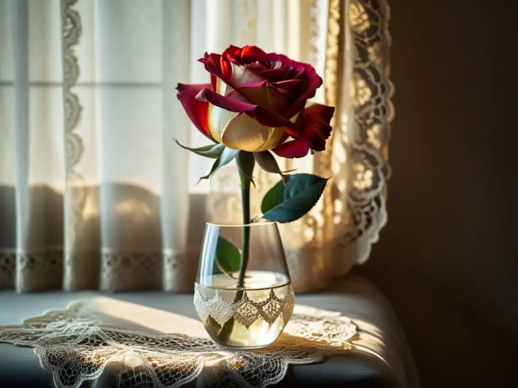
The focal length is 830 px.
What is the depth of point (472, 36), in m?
0.903
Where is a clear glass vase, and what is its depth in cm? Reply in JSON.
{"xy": [242, 291], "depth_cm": 67.2}
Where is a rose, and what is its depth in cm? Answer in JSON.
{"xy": [259, 103], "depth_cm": 66.0}
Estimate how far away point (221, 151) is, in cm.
69.2
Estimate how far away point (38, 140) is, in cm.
89.2
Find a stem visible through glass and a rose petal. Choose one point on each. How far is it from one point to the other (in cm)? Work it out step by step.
Stem visible through glass: pixel (244, 252), depth ≈ 69.1 cm
Rose petal: pixel (241, 107), depth ≈ 64.2 cm
Offset across the image ≈ 11.6 cm
Depth offset = 69.1 - 64.2 = 4.9 cm
Straight-line distance = sqrt(offset across the image^2 + depth offset^2) = sqrt(11.6^2 + 4.9^2) = 12.6 cm
